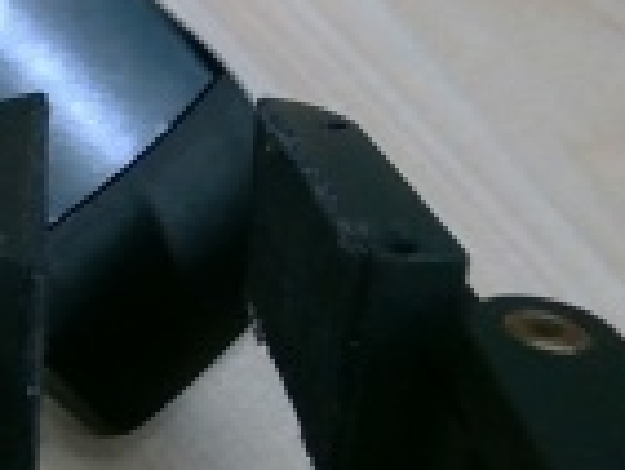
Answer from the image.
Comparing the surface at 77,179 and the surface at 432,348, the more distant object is the surface at 77,179.
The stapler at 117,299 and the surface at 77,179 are 1.5 cm apart.
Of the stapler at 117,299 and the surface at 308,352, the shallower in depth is the surface at 308,352.
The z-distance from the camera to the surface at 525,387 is 7.0 cm.
